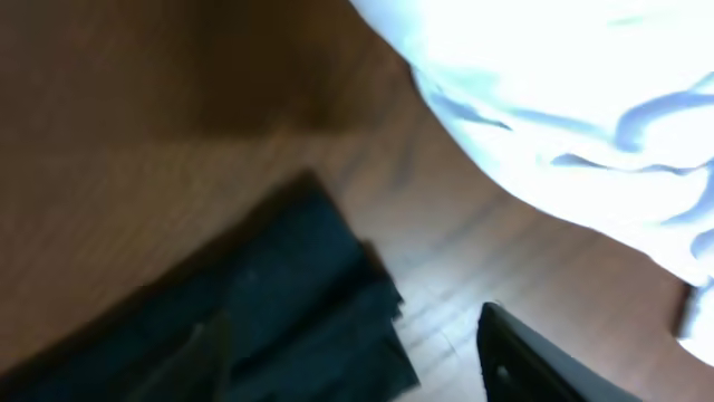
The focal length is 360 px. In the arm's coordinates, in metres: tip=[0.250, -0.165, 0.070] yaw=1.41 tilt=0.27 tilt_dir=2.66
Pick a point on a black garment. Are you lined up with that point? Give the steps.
Black garment: at (271, 331)
Going straight down, the gripper lands at: (339, 243)
Offset right in the picture ≈ -0.034 m
Offset up in the picture ≈ -0.044 m
Picture right, in the arm's axes = (cos(yaw), sin(yaw)) = (cos(1.41), sin(1.41)) = (0.160, 0.987)
Picture up, in the arm's axes = (-sin(yaw), cos(yaw)) = (-0.987, 0.160)
Move = offset right * picture right + offset up * picture up = -0.034 * (0.160, 0.987) + (-0.044) * (-0.987, 0.160) = (0.038, -0.041) m
New position = tip + move = (0.250, -0.165) + (0.038, -0.041) = (0.288, -0.206) m
Distance to move = sqrt(0.038^2 + (-0.041)^2) = 0.056 m
Lined up (within 0.02 m)? 0.056 >= 0.02, so no
